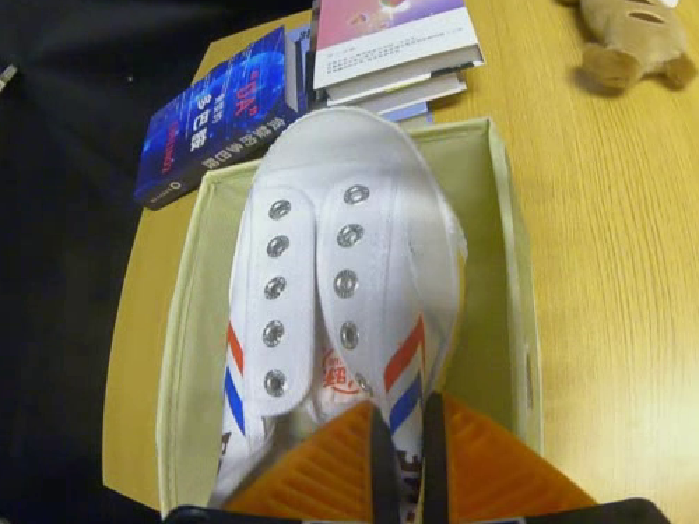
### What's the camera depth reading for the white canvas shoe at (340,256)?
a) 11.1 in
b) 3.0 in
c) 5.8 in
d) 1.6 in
c

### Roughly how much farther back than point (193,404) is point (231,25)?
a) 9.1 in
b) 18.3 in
b

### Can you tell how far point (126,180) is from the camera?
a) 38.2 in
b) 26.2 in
a

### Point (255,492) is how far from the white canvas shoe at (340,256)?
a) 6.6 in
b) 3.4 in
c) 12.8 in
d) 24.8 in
b

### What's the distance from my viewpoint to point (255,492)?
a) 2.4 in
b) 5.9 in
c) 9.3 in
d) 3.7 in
d

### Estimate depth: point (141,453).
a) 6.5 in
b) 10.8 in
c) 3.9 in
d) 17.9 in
d

